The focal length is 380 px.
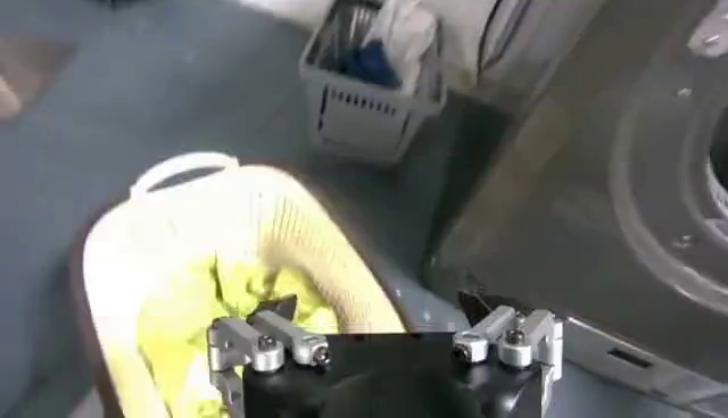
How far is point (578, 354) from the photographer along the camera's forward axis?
0.487 metres

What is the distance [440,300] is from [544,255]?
173 mm

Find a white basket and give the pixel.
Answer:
[330,261]

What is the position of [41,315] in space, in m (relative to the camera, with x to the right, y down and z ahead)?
(-0.388, 0.129, 0.452)

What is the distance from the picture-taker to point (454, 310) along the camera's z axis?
0.530 meters

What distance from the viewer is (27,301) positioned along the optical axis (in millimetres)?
463

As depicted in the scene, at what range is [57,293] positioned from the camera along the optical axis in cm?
47.1

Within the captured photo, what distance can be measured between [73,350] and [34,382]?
4.1 cm

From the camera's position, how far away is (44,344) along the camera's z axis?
42.9 cm

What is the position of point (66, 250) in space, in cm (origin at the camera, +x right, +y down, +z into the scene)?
(-40.7, 5.7, 51.3)

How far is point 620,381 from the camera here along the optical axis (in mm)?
488

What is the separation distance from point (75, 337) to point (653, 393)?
0.717 metres

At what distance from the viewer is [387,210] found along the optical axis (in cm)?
65.9

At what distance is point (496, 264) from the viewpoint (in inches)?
17.48
